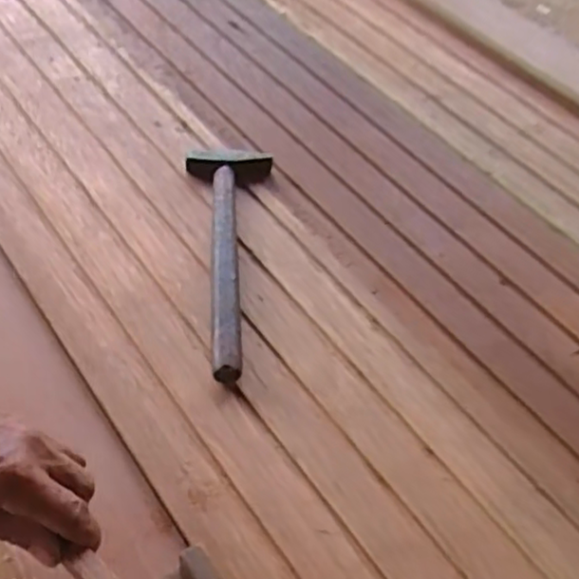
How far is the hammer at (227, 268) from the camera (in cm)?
65.7
